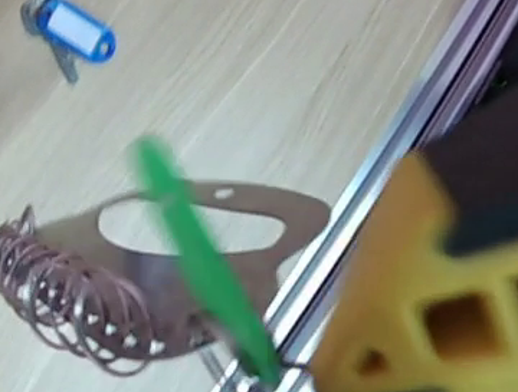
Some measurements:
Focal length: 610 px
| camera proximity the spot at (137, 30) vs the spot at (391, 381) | The spot at (391, 381) |
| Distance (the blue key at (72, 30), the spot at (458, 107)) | 28.9 centimetres |
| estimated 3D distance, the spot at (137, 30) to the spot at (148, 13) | 1.2 centimetres |
